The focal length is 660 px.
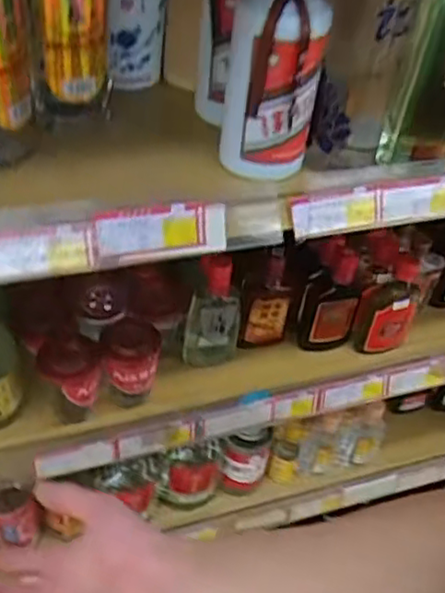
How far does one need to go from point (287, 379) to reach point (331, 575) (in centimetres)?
40.0

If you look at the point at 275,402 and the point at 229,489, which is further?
the point at 229,489

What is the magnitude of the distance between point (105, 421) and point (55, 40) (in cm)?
40.1

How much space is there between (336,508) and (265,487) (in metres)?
0.13

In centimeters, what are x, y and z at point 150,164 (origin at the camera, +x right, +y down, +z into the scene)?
(-6.8, -12.5, 63.5)

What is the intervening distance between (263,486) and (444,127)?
58.3cm

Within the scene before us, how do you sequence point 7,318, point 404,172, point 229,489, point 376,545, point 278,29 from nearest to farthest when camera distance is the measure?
point 376,545 < point 278,29 < point 404,172 < point 7,318 < point 229,489

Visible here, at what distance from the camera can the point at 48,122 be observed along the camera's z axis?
2.061ft

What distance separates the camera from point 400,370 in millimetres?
858

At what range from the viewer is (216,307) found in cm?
75.9

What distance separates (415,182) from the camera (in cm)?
63.8

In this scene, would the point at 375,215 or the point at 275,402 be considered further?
the point at 275,402

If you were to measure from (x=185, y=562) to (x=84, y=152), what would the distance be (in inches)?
14.98

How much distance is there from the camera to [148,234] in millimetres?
558

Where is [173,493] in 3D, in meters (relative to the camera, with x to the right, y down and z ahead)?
(-0.073, 0.293, 0.978)

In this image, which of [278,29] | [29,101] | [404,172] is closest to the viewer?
[278,29]

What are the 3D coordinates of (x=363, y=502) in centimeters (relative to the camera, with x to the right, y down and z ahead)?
(22.8, 33.3, 106.2)

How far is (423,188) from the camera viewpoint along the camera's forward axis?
0.64m

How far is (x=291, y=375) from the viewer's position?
83.7cm

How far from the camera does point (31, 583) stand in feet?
1.64

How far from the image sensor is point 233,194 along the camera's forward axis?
0.61 metres

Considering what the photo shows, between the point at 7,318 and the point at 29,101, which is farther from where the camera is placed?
the point at 7,318

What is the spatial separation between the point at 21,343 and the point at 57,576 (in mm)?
287
